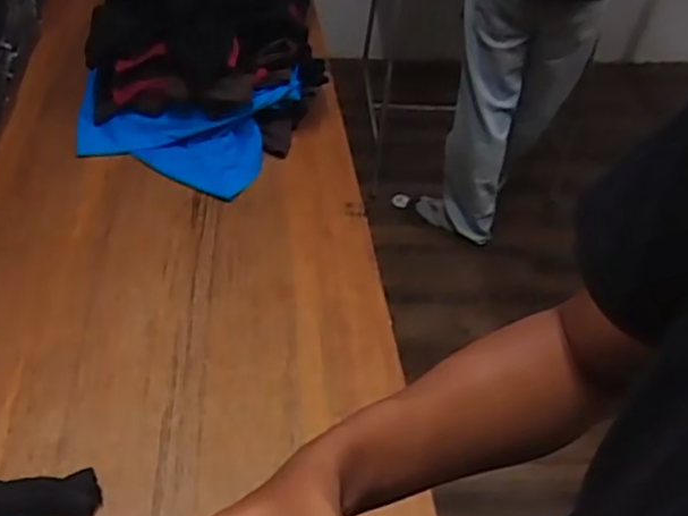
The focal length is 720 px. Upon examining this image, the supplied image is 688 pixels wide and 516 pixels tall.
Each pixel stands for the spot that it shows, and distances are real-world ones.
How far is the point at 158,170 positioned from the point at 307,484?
90.0 centimetres

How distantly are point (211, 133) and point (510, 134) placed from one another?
3.813ft

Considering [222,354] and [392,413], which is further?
[222,354]

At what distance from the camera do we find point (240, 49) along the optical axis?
1.152 meters

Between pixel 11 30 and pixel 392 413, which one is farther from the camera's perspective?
pixel 11 30

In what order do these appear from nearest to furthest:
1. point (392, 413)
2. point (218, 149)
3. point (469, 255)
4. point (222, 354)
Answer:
point (392, 413) → point (222, 354) → point (218, 149) → point (469, 255)

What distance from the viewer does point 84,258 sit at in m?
1.003

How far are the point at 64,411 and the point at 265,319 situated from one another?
0.950ft

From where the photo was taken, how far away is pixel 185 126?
46.17 inches

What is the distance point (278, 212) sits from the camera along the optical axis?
3.742 feet

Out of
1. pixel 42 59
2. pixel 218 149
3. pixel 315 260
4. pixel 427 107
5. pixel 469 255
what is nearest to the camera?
pixel 315 260

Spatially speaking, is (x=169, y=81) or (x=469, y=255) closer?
(x=169, y=81)

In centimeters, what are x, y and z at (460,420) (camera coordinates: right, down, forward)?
(6.9, 9.7, 44.1)

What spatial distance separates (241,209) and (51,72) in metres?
0.529

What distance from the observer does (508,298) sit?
234.3 cm

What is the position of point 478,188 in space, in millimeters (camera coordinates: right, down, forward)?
(389, -203, 2190)

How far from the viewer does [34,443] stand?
76.6 cm

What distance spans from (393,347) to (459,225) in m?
1.312

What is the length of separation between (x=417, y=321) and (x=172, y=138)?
1.187 meters

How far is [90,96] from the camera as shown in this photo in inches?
46.00

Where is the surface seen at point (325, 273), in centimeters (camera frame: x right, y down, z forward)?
(-2.8, 2.3, 104.8)

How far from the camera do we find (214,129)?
3.891ft

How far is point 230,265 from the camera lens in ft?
3.370
